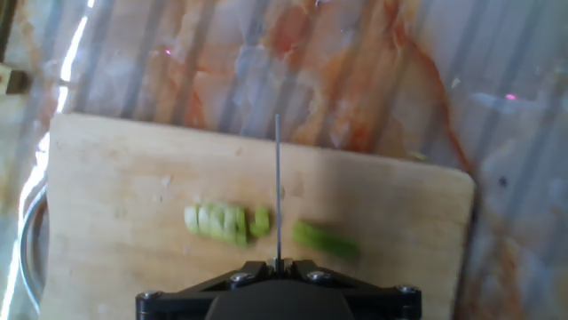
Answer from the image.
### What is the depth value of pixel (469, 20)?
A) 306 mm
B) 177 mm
A

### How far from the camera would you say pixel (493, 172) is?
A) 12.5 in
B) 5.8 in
A

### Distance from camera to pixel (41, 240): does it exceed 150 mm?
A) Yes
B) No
A

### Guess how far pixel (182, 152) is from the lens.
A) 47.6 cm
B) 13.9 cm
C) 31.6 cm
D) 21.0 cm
C

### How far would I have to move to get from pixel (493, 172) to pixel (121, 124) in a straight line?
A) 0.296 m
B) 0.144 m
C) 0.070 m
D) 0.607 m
A

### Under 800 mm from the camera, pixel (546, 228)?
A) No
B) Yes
B

